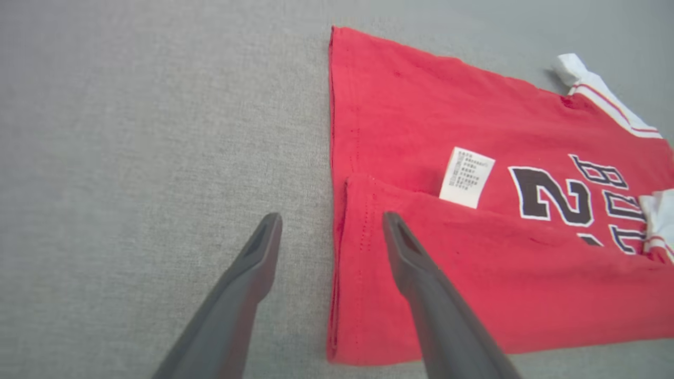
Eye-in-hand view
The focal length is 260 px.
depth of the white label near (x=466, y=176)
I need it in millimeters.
157
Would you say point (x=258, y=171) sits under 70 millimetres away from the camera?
no
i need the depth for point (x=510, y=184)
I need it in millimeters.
193
